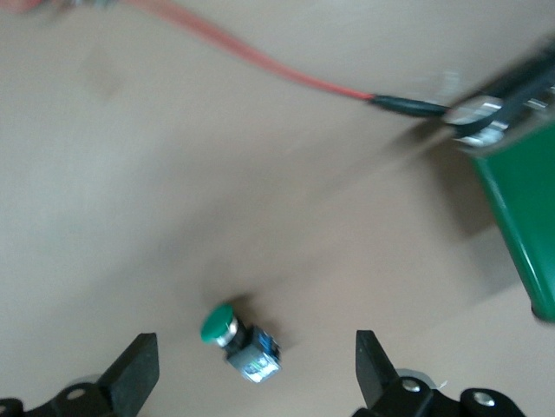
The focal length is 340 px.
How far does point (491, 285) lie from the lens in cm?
31.6

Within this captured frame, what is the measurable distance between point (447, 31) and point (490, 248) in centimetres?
18.6

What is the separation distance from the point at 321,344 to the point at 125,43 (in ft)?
1.03

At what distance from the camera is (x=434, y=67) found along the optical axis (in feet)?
0.81

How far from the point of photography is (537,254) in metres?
0.23

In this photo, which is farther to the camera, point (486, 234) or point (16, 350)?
point (16, 350)

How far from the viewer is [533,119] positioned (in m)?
0.20

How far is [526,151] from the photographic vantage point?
0.665 ft

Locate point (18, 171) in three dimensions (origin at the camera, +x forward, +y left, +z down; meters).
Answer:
(0.272, 0.213, -0.033)

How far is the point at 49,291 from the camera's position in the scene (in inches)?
12.33

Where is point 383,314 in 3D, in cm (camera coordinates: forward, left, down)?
(32.7, -10.1, 10.0)

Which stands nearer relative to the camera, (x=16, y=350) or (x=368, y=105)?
(x=368, y=105)

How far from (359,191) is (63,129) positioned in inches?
9.48

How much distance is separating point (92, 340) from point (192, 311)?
110mm

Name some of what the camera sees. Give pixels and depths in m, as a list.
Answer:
- green-capped button [241,341]: 0.308 m

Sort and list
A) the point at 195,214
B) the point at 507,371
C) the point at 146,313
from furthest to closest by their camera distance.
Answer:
the point at 507,371, the point at 146,313, the point at 195,214

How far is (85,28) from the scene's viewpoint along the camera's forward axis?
0.770 feet

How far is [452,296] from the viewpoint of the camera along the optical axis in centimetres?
32.0
